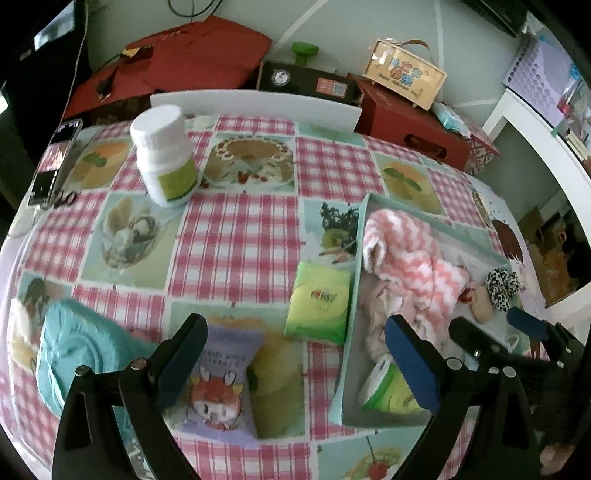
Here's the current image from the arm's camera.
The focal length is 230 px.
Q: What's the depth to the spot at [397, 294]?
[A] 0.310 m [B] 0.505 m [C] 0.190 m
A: [C]
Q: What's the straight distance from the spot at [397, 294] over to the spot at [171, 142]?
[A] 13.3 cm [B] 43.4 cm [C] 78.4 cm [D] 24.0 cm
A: [D]
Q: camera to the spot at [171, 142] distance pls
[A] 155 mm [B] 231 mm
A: [A]
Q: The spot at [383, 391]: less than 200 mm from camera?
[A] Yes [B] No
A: [A]
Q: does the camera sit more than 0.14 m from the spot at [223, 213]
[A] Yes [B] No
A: [A]
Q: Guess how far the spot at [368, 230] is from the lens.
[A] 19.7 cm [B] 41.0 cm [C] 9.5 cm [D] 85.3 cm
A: [A]
